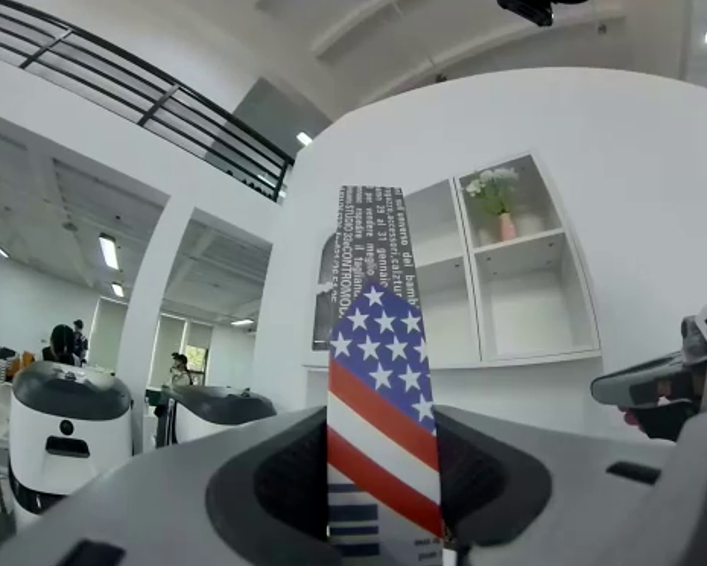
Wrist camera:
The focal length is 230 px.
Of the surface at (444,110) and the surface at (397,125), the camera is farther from the surface at (397,125).
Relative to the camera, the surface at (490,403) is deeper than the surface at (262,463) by 57 centimetres.
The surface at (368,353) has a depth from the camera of 10 centimetres.
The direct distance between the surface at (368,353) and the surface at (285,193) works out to 278 centimetres.
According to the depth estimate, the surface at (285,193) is 254 centimetres from the camera.
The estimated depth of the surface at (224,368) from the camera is 547 centimetres.
